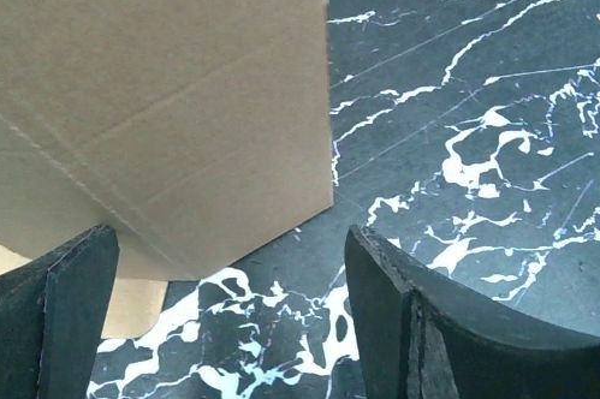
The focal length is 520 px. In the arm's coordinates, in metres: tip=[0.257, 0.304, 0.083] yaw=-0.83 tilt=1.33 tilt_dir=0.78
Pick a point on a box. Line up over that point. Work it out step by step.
Box: at (35, 72)
Spot straight below the gripper: (259, 290)
Error right in the image ≈ -0.019 m
Error up in the image ≈ 0.006 m
Image right, in the arm's axes = (cos(yaw), sin(yaw)) = (cos(-0.83), sin(-0.83)) = (0.675, -0.738)
Image up, in the arm's axes = (-sin(yaw), cos(yaw)) = (0.738, 0.675)
Move = error right * image right + error up * image up = -0.019 * (0.675, -0.738) + 0.006 * (0.738, 0.675) = (-0.008, 0.018) m
Target = tip + move = (0.257, 0.304) + (-0.008, 0.018) = (0.249, 0.322) m
Distance to move = sqrt((-0.008)^2 + 0.018^2) = 0.01970 m
Lined up before moving (within 0.02 m)? 0.01970 < 0.02, so yes
